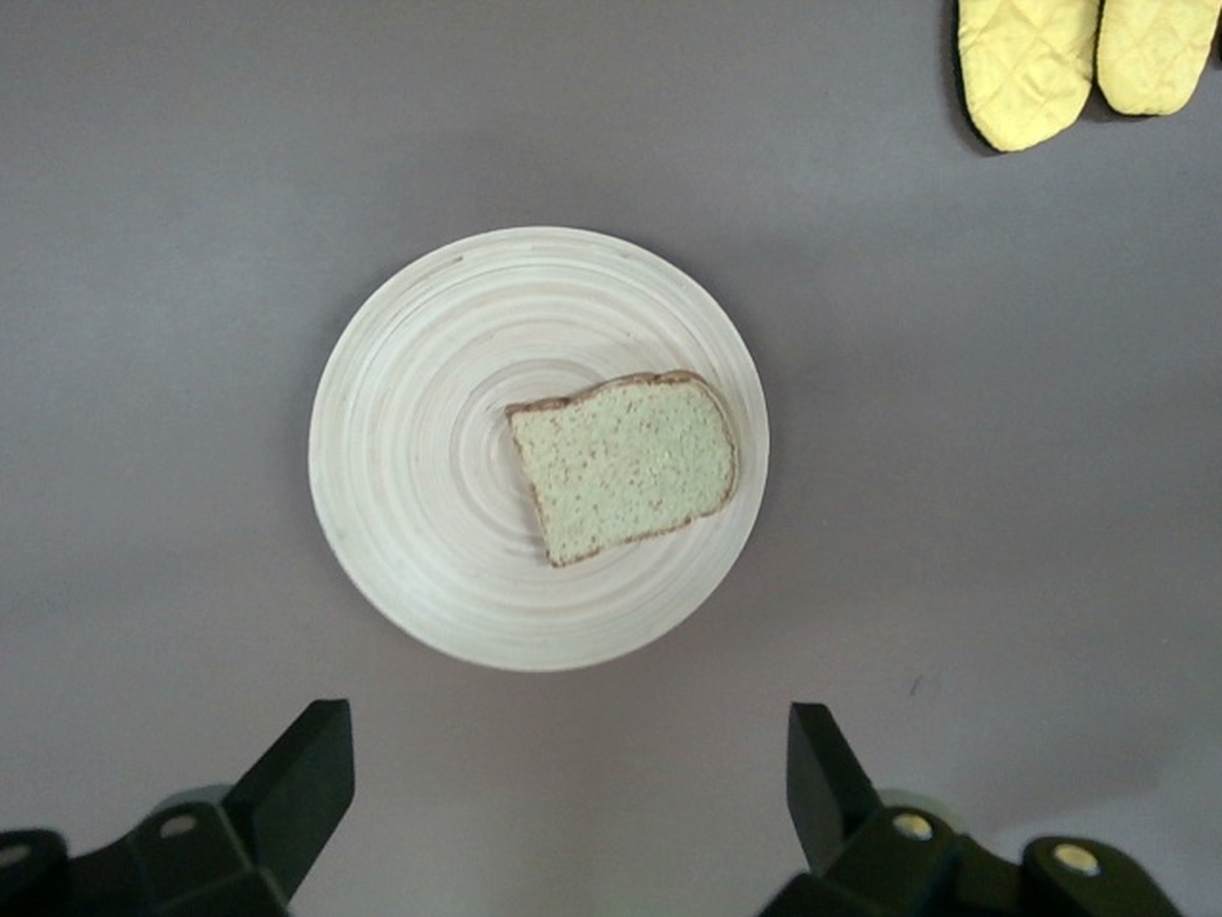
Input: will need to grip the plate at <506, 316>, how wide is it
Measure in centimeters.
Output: 30.1 centimeters
